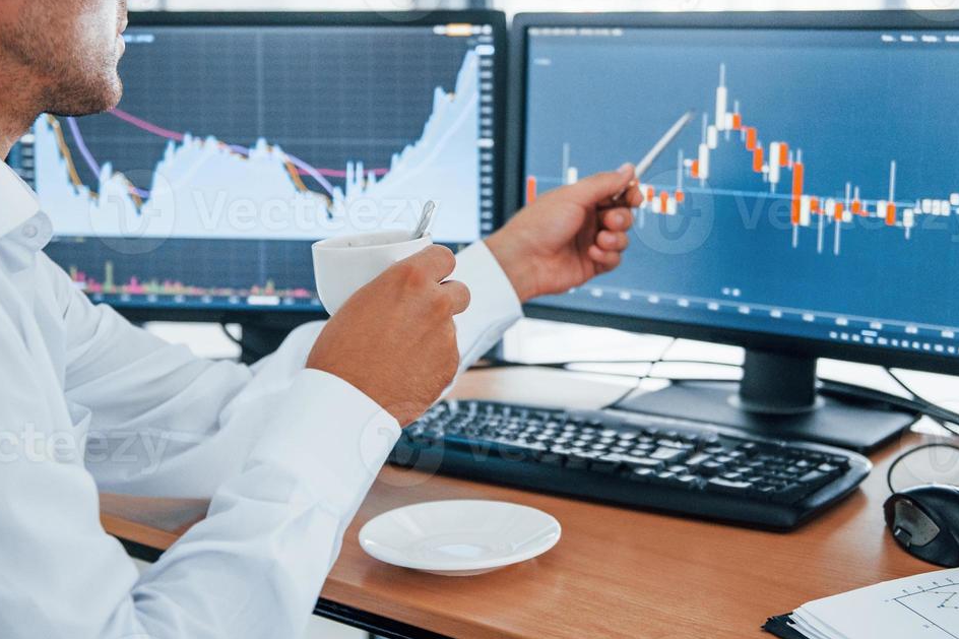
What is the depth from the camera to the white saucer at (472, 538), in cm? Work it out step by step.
Edge pixels: (358, 537), (561, 537)
Actual size across the view ~ 18.6 cm
Size in the image = 561 - 358 = 203 px
Focal length ~ 1190 px
Depth = focal length * actual size / size in the image = 1190 * 18.6 / 203 = 109.0 cm
